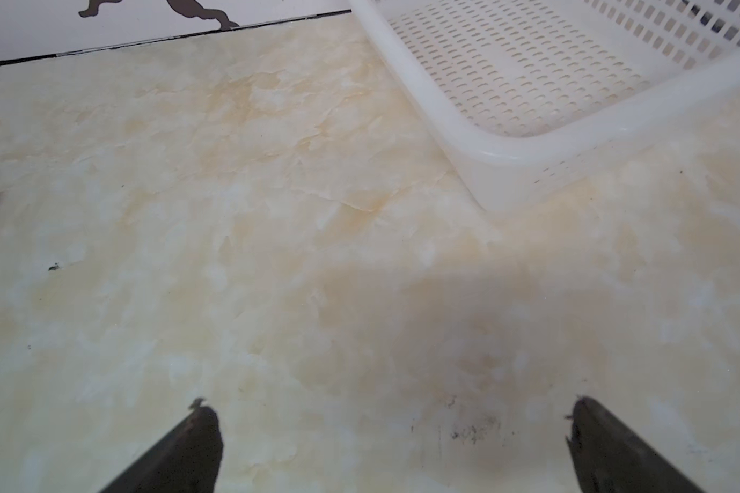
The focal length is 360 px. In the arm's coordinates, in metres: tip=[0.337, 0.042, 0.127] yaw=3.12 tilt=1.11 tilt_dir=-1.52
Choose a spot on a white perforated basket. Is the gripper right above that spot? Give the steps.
White perforated basket: pixel (565, 31)
Going straight down, the gripper lands at: (429, 470)
Error right in the image ≈ 0.149 m
Error up in the image ≈ 0.340 m
Image right, in the arm's axes = (cos(yaw), sin(yaw)) = (cos(3.12), sin(3.12)) = (-1.000, 0.022)
Image up, in the arm's axes = (-sin(yaw), cos(yaw)) = (-0.022, -1.000)
Move = error right × image right + error up × image up = 0.149 × (-1.000, 0.022) + 0.340 × (-0.022, -1.000) = (-0.156, -0.337) m
New position = tip + move = (0.337, 0.042) + (-0.156, -0.337) = (0.181, -0.295) m
Length of the move = √((-0.156)² + (-0.337)²) = 0.371 m
Lined up (within 0.02 m)? 0.371 ≥ 0.02, so no
